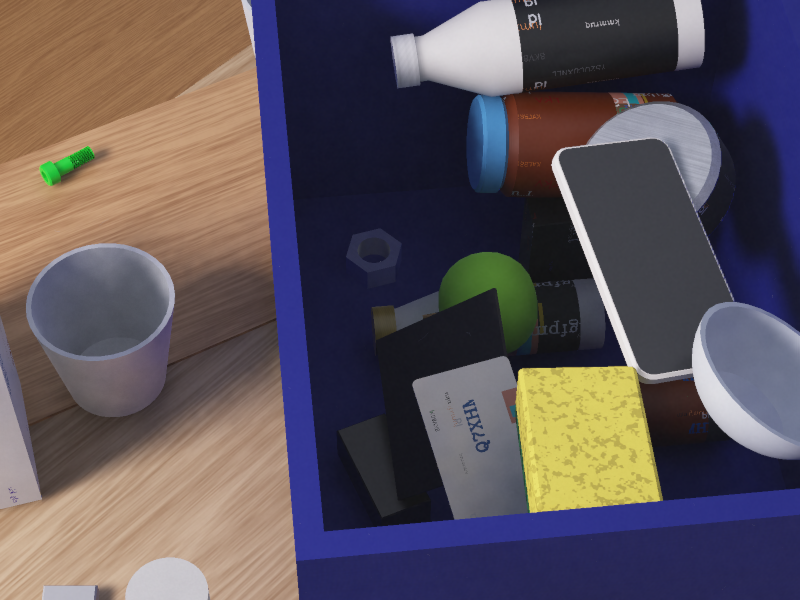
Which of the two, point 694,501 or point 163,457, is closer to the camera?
point 694,501

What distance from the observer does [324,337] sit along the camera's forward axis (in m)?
1.047

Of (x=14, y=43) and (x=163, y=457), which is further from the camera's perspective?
(x=14, y=43)

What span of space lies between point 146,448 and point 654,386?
0.989 ft

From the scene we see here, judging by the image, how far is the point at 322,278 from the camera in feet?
3.526

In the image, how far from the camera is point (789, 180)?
0.930 meters

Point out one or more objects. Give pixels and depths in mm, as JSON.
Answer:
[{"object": "sponge", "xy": [584, 438], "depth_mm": 799}, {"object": "bottle", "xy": [552, 44], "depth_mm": 951}]

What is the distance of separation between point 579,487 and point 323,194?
39.4 cm

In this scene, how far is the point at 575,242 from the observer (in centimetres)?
103.1

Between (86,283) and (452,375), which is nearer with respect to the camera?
(452,375)

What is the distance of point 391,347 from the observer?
964 mm

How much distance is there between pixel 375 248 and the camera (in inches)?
42.61

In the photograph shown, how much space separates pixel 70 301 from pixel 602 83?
35.5cm

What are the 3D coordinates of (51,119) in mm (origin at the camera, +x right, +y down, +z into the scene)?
(-468, -242, 2265)

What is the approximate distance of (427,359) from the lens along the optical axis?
0.942m

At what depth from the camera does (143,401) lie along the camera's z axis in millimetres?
1009

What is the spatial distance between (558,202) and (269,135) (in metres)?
0.236

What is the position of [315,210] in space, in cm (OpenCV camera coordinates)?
(-5.6, -5.9, 110.9)
